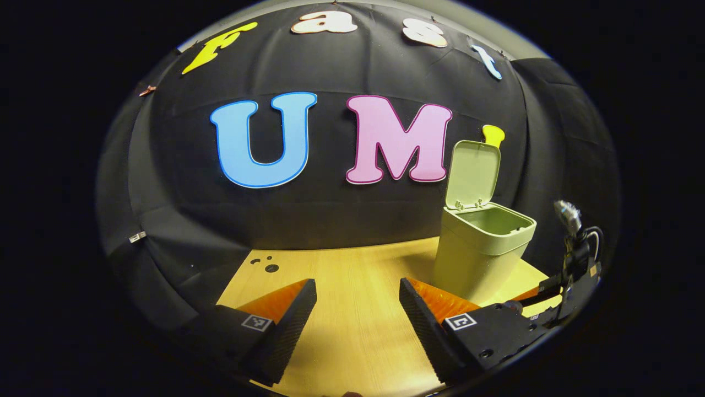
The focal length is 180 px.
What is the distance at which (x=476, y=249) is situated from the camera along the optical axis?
271 mm

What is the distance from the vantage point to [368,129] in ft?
1.478

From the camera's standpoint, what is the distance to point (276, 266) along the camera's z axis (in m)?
0.584

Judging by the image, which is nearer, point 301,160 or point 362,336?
point 362,336

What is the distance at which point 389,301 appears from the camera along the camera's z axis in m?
0.419

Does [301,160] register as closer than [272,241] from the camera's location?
Yes

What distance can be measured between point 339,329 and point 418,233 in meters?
0.490

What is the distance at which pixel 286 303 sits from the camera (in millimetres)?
99

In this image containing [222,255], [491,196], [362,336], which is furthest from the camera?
[222,255]

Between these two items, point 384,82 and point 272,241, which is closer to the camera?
point 384,82

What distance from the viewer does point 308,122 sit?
420 mm

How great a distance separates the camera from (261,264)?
581 millimetres

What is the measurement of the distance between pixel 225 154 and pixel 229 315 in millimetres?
523

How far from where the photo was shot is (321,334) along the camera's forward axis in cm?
31.0

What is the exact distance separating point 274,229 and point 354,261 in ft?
1.062

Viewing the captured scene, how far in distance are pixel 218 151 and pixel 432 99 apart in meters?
0.686

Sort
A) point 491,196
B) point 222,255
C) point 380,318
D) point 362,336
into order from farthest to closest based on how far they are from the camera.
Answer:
point 222,255 → point 491,196 → point 380,318 → point 362,336

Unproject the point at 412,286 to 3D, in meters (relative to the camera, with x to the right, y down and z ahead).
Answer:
(0.048, 0.076, 0.124)

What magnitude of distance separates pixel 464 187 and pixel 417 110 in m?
0.294

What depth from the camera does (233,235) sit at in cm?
56.4

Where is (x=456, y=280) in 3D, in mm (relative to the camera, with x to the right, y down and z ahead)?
(246, 206, 332)

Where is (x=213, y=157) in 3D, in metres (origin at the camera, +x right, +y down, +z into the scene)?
(-0.432, -0.167, 0.403)

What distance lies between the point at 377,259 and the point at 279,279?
0.363m
